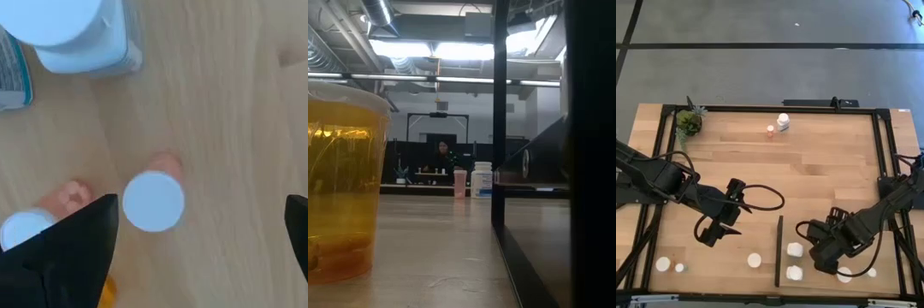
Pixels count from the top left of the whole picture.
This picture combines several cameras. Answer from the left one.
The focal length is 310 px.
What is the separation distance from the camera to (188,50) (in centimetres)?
17.6

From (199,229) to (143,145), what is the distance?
0.065m

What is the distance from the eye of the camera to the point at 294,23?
0.207 meters

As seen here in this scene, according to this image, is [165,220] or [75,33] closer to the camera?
[75,33]

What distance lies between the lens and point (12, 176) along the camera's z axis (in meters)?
0.202

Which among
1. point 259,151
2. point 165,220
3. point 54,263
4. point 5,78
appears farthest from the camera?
point 259,151

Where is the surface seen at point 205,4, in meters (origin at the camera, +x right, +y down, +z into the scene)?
(0.030, -0.085, 0.171)

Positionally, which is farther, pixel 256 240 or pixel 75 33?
pixel 256 240

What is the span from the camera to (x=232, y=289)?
20.2 centimetres

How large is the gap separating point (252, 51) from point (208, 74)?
29 mm

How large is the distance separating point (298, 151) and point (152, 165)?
0.400ft

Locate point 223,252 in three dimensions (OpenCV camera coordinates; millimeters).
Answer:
(46, 65, 198)

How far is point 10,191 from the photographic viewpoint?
204 millimetres

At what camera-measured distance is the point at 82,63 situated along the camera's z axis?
0.381 ft

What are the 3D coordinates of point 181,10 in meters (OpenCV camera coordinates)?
(0.016, -0.082, 0.173)

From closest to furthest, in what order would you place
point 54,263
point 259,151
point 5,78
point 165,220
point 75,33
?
point 54,263 < point 75,33 < point 165,220 < point 5,78 < point 259,151

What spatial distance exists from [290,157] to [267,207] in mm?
35

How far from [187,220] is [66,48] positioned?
13.1cm

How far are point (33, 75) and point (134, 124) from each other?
0.066 metres

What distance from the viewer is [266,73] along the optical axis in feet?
0.572

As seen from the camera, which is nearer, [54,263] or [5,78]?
[54,263]

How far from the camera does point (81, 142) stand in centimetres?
19.3

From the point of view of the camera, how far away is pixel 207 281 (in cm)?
20.3
